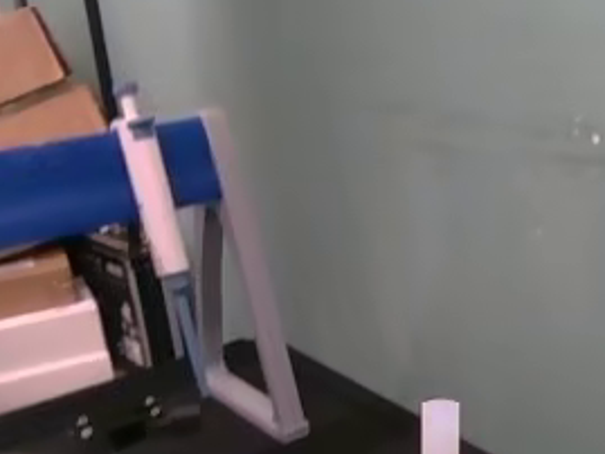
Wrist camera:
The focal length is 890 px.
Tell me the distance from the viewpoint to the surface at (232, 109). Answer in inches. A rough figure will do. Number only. 61
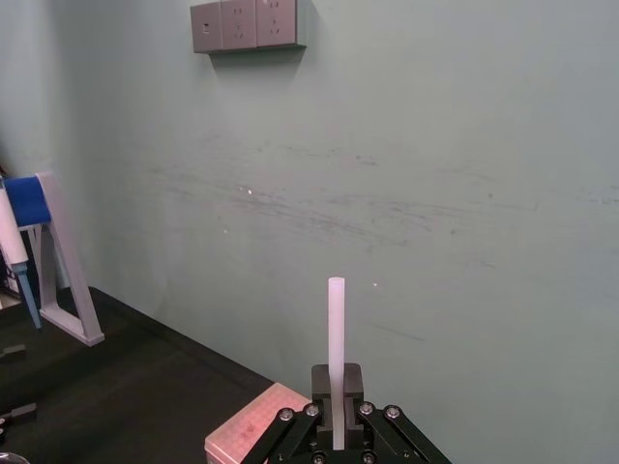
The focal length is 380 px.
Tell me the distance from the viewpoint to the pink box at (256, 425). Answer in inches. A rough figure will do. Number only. 16
